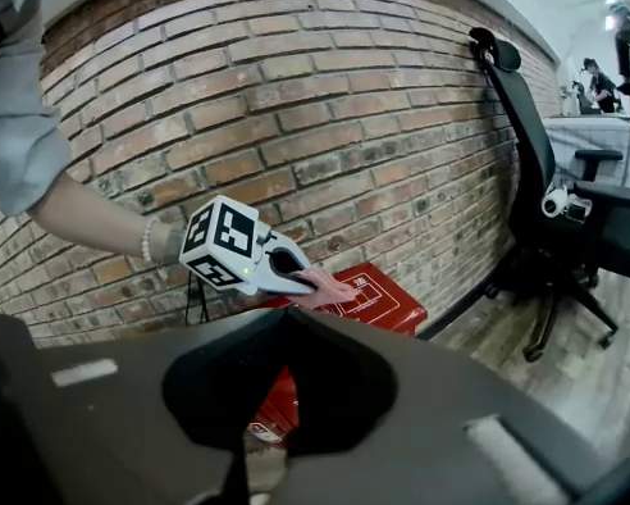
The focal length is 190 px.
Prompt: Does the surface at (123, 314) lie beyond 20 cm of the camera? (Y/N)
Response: Y

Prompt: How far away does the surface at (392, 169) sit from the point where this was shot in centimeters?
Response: The surface at (392, 169) sits about 45.8 cm away.

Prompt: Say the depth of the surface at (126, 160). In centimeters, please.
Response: That's 25.5 cm.

